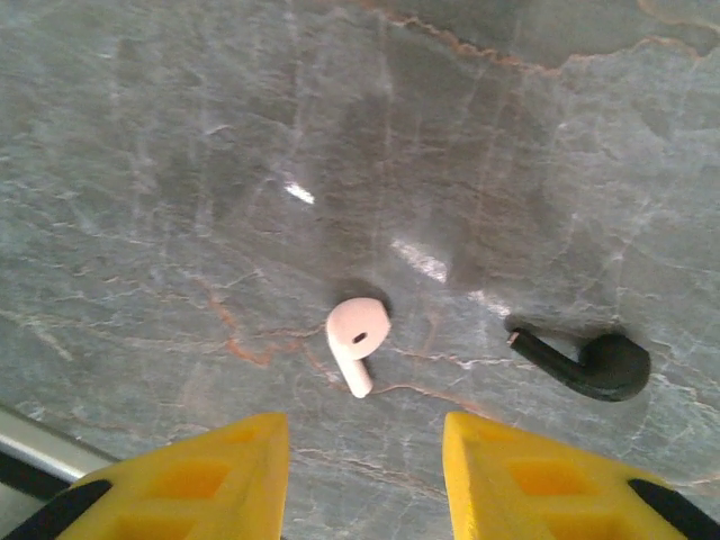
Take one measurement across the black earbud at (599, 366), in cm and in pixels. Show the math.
Real size ≈ 2.7 cm
Opposite edges: (534, 363), (650, 369)
Size in the image = √((650 - 534)² + (369 - 363)²) = 116 px
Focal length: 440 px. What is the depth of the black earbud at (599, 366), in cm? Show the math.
Distance from the camera = focal length × real size / size in the image = 440 × 2.7 / 116 = 10.2 cm
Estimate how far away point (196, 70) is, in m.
0.095
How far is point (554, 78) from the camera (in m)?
0.085
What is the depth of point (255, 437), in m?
0.078
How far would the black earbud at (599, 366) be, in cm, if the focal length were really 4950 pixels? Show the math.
Distance from the camera = focal length × real size / size in the image = 4950 × 2.7 / 116 = 115.2 cm
